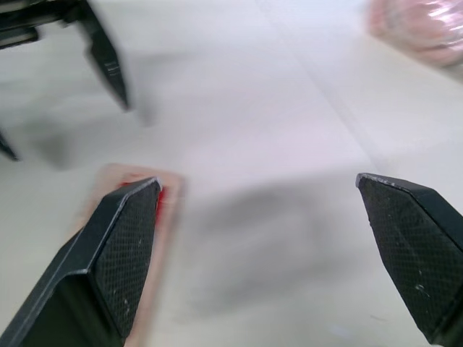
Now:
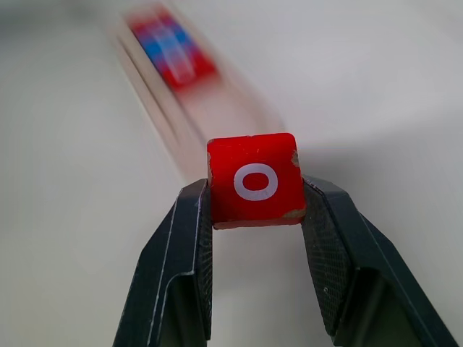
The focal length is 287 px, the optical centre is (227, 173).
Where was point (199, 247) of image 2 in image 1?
on the gripper
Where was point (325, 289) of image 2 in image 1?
on the gripper
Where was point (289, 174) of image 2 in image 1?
out of view
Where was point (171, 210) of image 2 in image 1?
on the gripper
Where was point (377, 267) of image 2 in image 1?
on the gripper
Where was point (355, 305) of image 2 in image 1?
on the gripper
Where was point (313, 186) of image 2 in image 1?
on the gripper
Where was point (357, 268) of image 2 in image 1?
on the gripper
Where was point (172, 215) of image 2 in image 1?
on the gripper
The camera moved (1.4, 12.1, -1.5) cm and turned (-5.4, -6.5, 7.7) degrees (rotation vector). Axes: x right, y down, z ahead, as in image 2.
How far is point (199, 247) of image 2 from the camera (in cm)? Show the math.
In image 1: it moves with the camera, so can't triangulate
Estimated depth: about 6.4 cm
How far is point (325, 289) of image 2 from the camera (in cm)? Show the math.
In image 1: it moves with the camera, so can't triangulate
Estimated depth: about 7.2 cm
